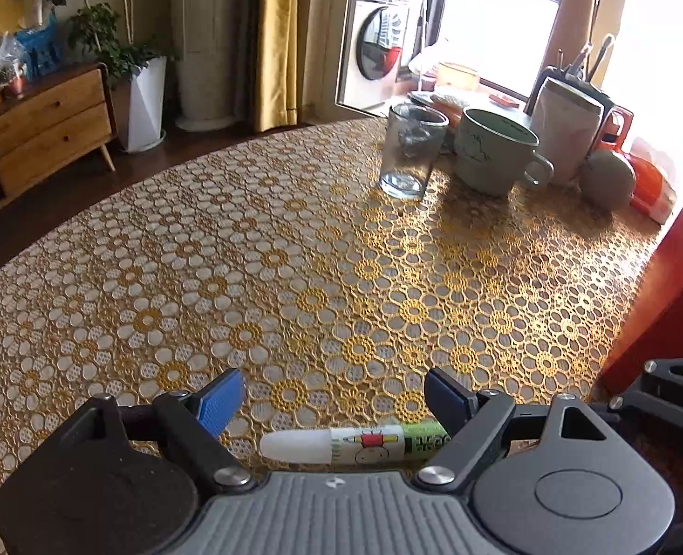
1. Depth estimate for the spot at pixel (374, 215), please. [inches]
~11.5 inches
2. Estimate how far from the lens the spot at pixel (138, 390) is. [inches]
~6.4 inches
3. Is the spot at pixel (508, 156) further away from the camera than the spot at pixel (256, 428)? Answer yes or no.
Yes
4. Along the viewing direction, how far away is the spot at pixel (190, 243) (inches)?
~9.6 inches
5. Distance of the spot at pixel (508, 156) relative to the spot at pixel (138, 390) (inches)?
~13.9 inches
